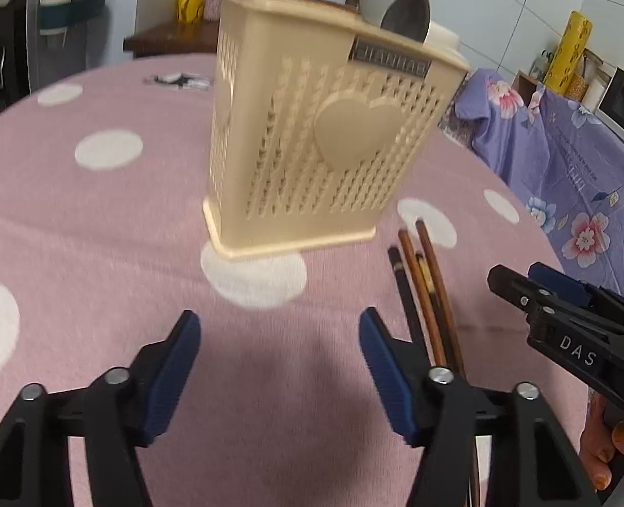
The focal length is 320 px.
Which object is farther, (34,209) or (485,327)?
(485,327)

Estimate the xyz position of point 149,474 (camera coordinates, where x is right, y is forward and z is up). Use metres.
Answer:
(-0.072, 0.106, -0.106)

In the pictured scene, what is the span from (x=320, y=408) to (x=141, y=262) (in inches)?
5.49

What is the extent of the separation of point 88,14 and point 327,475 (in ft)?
2.789

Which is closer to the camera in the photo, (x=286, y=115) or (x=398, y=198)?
(x=286, y=115)

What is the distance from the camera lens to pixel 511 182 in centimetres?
68.4

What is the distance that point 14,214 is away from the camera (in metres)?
0.162

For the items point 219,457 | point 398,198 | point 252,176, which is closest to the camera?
point 219,457

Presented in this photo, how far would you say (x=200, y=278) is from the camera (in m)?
0.188

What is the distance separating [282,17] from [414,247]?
0.713 feet

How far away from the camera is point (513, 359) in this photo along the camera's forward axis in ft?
0.705

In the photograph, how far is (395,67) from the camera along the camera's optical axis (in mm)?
133

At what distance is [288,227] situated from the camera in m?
0.207

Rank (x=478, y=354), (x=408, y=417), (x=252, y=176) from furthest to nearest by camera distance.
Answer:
(x=478, y=354) > (x=252, y=176) > (x=408, y=417)

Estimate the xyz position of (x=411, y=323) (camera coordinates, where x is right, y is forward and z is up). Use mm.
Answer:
(70, 208, -49)

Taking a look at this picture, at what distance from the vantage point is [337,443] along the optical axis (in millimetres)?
145

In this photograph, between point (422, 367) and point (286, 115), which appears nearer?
point (422, 367)

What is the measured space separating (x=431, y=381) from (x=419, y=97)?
14.8 cm

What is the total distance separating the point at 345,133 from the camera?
0.157 metres

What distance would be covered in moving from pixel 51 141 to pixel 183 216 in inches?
7.41

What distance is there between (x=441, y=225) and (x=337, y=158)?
182 millimetres

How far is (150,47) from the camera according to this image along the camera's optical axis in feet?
1.778

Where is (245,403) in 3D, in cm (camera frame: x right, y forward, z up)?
(-3.3, 14.7, -7.7)
